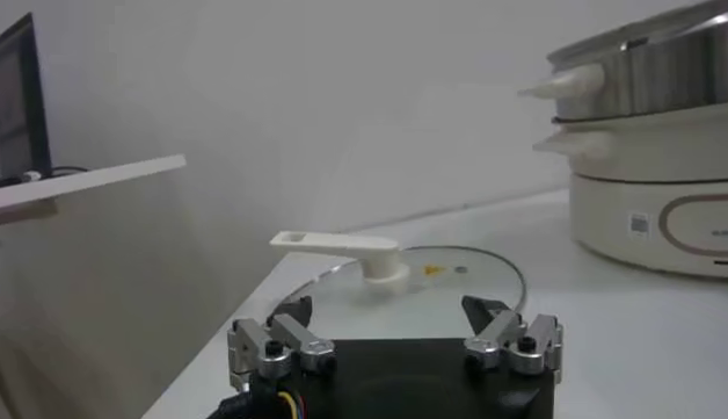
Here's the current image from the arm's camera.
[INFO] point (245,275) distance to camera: 33 in.
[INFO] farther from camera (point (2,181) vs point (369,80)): Point (369,80).
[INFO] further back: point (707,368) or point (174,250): Point (174,250).
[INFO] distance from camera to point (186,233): 33 in.
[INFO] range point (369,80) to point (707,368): 24 in.
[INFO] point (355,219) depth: 30 in.
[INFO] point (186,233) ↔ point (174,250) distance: 2 in.
